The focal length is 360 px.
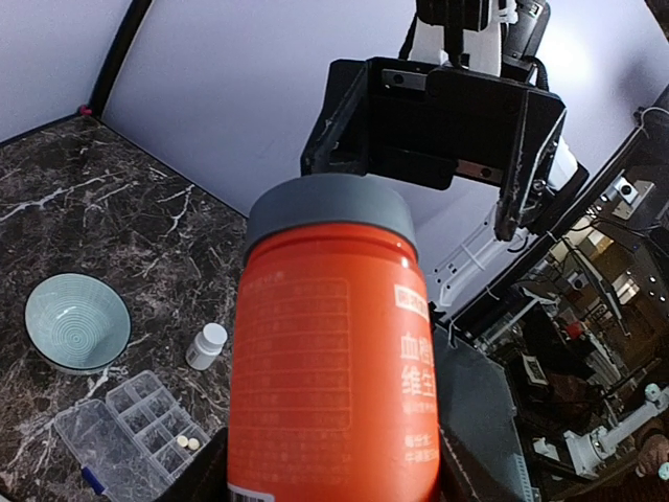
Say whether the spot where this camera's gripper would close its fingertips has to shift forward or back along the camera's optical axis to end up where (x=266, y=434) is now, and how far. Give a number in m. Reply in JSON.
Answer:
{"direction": "back", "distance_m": 0.027}

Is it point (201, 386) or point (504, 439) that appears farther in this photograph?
point (504, 439)

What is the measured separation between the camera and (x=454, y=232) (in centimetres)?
76.8

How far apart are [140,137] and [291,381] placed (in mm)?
807

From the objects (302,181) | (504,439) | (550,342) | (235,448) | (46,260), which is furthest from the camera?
(550,342)

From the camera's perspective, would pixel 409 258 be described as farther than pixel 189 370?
No

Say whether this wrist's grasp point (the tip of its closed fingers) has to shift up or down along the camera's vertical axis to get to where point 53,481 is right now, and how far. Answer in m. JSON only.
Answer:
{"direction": "down", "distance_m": 0.146}

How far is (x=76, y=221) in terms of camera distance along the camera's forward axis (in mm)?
422

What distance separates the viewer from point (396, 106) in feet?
0.599

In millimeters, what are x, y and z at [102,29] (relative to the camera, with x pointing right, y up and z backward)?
(-433, 433, -510)

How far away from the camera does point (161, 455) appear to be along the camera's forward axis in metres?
0.291

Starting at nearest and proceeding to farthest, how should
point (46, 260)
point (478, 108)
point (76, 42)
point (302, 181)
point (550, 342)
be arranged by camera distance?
point (302, 181) < point (478, 108) < point (46, 260) < point (76, 42) < point (550, 342)

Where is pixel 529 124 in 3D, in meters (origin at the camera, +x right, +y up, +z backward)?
(0.087, 0.054, -0.129)

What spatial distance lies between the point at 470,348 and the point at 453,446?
910 mm

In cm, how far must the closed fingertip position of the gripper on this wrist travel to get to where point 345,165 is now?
12.3

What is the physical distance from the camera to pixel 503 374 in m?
0.908

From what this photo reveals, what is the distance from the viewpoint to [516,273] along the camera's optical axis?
0.774m

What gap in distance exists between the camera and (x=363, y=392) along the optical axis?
6.6 cm

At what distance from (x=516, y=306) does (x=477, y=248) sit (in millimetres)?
438

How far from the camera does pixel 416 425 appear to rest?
0.068 meters

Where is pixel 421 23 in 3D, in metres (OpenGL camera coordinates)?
(0.055, 0.130, -0.171)

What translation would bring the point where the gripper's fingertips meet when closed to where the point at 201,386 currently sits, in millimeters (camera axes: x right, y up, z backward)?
(-148, -102, -292)

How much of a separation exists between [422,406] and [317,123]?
4.59 inches

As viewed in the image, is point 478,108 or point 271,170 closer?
point 478,108

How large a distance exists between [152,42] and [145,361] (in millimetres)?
629

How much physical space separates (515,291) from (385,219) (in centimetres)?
86.8

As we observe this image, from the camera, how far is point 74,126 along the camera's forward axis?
0.551 meters
